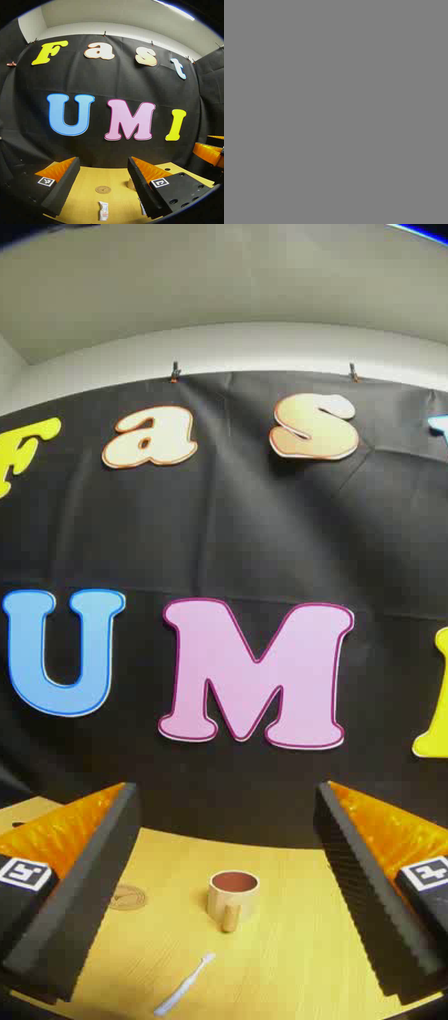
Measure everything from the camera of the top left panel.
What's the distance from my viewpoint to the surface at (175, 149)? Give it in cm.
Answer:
71.7 centimeters.
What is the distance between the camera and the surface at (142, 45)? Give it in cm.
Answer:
73.2 centimeters.
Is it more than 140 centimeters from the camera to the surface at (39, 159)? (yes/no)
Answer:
No.
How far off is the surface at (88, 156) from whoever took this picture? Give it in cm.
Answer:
65.9 centimeters.
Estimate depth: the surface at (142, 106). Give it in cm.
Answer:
69.4 centimeters.
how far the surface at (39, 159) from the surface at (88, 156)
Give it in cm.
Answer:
41.6 centimeters.
